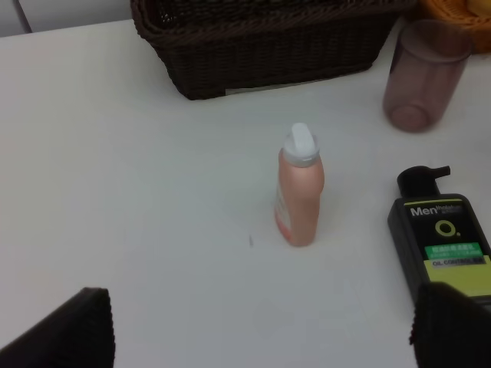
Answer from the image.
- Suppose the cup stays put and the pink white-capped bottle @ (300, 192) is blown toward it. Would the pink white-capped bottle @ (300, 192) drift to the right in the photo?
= yes
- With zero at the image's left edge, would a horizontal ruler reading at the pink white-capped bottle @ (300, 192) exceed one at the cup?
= no
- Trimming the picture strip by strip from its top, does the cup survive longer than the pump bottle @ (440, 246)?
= no
